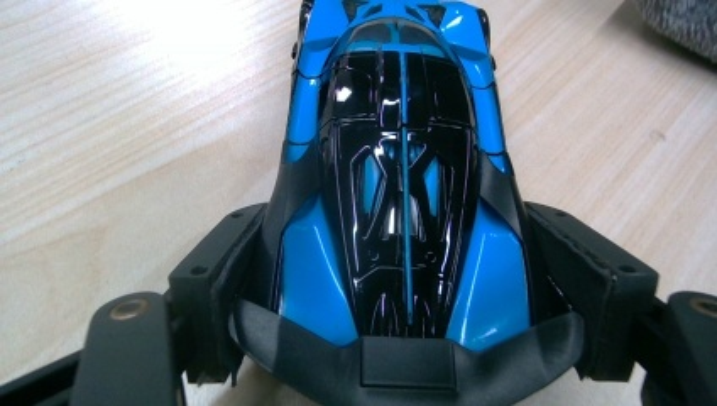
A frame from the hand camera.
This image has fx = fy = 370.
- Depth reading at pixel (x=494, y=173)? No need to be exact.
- 8 cm.
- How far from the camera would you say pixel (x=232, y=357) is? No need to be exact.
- 7 cm.
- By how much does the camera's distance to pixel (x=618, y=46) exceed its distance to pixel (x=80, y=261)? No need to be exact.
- 6 cm.
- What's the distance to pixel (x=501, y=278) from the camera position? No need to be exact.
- 7 cm.
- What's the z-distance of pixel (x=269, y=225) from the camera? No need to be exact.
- 8 cm.
